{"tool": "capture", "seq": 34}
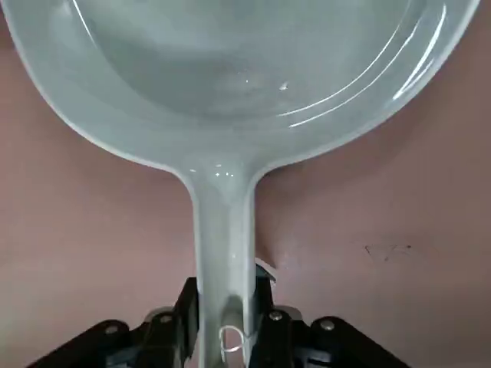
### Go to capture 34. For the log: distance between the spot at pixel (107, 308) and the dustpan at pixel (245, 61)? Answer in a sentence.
A straight line from the spot at pixel (107, 308) to the dustpan at pixel (245, 61) would be 23.7cm long.

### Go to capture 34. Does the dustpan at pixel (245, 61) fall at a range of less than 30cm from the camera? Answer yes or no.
Yes

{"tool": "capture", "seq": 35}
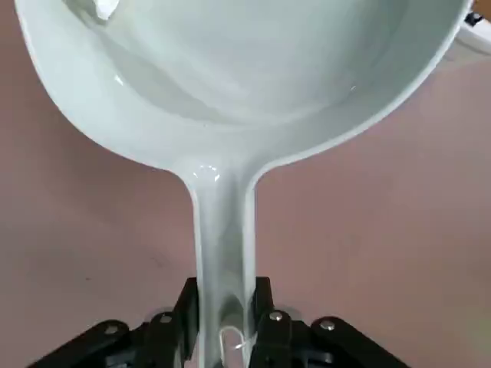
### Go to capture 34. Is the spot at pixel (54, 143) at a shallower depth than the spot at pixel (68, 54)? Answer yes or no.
No

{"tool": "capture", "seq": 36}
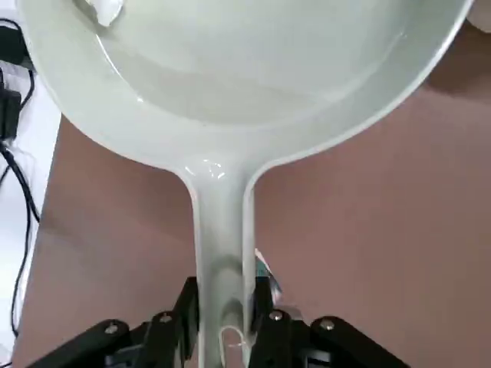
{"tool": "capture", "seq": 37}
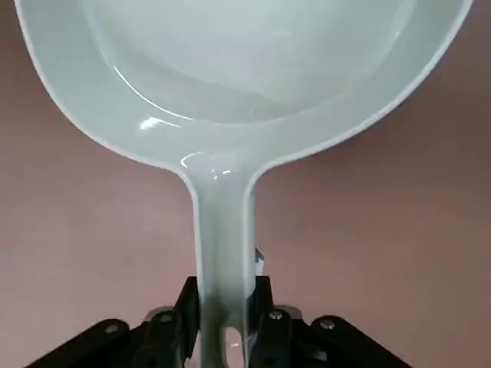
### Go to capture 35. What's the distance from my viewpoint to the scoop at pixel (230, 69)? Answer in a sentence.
The distance between the lens and the scoop at pixel (230, 69) is 19.5cm.

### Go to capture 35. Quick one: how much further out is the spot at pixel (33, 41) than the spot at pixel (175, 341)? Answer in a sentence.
The extra depth of the spot at pixel (33, 41) over the spot at pixel (175, 341) is 5.3cm.

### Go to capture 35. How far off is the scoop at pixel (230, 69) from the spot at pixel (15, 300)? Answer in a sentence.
The scoop at pixel (230, 69) lies at a distance from the spot at pixel (15, 300) of about 44.1cm.

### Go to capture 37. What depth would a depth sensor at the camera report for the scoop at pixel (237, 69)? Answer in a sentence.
The range from the camera to the scoop at pixel (237, 69) is 18.1cm.

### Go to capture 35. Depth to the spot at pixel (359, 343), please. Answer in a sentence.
The camera sees the spot at pixel (359, 343) at a depth of 9.2cm.

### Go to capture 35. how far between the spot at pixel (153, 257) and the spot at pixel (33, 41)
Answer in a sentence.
A straight line from the spot at pixel (153, 257) to the spot at pixel (33, 41) would be 31.1cm long.

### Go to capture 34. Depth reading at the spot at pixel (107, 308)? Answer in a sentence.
The z-distance from the camera to the spot at pixel (107, 308) is 26.2cm.

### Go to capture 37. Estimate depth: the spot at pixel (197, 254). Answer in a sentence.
The range from the camera to the spot at pixel (197, 254) is 14.1cm.

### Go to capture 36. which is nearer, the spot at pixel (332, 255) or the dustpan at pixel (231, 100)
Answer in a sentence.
When the spot at pixel (332, 255) and the dustpan at pixel (231, 100) are compared by distance to the camera, the closer is the dustpan at pixel (231, 100).

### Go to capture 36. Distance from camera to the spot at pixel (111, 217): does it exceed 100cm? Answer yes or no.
No

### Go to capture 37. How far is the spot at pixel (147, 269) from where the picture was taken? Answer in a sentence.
The spot at pixel (147, 269) has a depth from the camera of 36.3cm.

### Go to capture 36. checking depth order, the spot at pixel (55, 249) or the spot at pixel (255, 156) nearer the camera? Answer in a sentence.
The spot at pixel (55, 249) and the spot at pixel (255, 156) differ in depth, and the closer of them is the spot at pixel (255, 156).

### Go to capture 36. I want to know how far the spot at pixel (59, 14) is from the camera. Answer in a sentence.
The camera's distance to the spot at pixel (59, 14) comes out to 16.5cm.

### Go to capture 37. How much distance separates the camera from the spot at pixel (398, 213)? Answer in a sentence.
The depth of the spot at pixel (398, 213) is 32.0cm.

